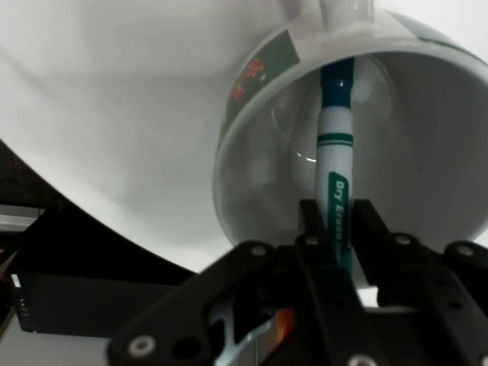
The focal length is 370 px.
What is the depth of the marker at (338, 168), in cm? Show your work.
Physical span ~ 1.7 cm
Opposite edges: (316, 168), (352, 168)
Span in the image = 352 - 316 = 36 px
Depth = focal length * physical span / span in the image = 370 * 1.7 / 36 = 17.5 cm
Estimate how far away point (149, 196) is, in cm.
26.3
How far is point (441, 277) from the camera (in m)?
0.099
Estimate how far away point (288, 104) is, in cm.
21.5
